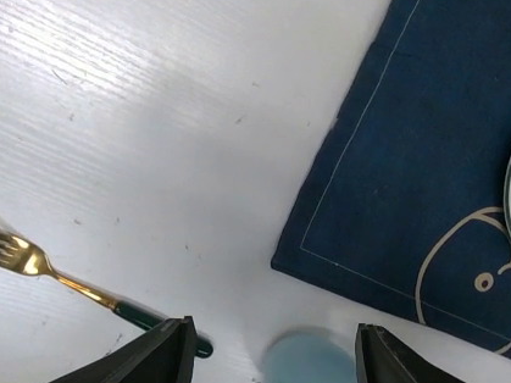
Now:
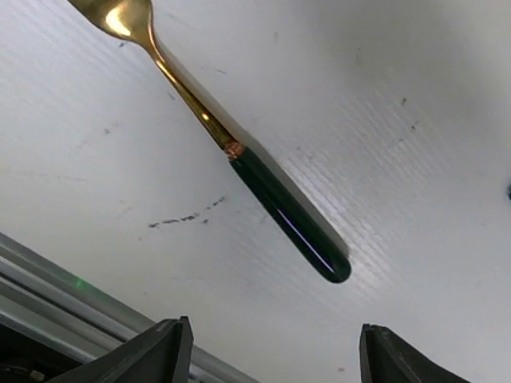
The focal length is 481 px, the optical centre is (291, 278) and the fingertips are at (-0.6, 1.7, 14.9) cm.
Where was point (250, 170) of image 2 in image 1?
[126, 312]
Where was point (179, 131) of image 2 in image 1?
[81, 308]
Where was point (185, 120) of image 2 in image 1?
[82, 301]
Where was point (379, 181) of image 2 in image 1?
[196, 291]
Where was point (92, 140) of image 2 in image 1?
[38, 330]
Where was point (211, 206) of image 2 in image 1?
[116, 342]
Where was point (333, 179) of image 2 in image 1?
[172, 301]
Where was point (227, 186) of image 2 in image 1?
[119, 327]
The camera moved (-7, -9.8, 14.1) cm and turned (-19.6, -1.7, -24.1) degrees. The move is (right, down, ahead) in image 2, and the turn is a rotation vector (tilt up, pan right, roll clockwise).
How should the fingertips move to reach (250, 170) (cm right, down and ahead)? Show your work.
In image 1: (126, 312)
Lens distortion: small
Without the rotation = (126, 312) rotated by (19.6, 1.7, 24.1) degrees = (168, 77)
Shift in y = 77 - 170 = -93 px
Pixels from centre = 77 - 278 = -201 px
Depth = (focal length * move down - pixels from centre * move ahead) / shift = (481 * (-9.8) - (-201) * 14.1) / (-93) = (-4713.8 - (-2834.1)) / (-93) = -1879.7 / (-93) = 20.2 cm
Right of the camera = (x - centre x) * depth / focal length = (250 - 291) * 20.2 / 481 = -1.7 cm
Down from the camera = (y - centre y) * depth / focal length = (170 - 278) * 20.2 / 481 = -4.5 cm
From the fingertips = (right, down, depth) - fingertips = (-1.7, -4.5, 20.2) - (-0.6, 1.7, 14.9) = (-1.1, -6.2, 5.3) cm
Is that point where the fingertips would close? no
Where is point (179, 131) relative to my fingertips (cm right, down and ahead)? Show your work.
In image 1: (81, 308)
Lens distortion: small
Without the rotation = (81, 308) rotated by (19.6, 1.7, 24.1) degrees = (126, 53)
Shift in y = 53 - 131 = -78 px
Pixels from centre = 53 - 278 = -225 px
Depth = (focal length * move down - pixels from centre * move ahead) / shift = (481 * (-9.8) - (-225) * 14.1) / (-78) = (-4713.8 - (-3172.5)) / (-78) = -1541.3 / (-78) = 19.8 cm
Right of the camera = (x - centre x) * depth / focal length = (179 - 291) * 19.8 / 481 = -4.6 cm
Down from the camera = (y - centre y) * depth / focal length = (131 - 278) * 19.8 / 481 = -6.1 cm
From the fingertips = (right, down, depth) - fingertips = (-4.6, -6.1, 19.8) - (-0.6, 1.7, 14.9) = (-4.0, -7.8, 4.9) cm
Is that point where the fingertips would close? no
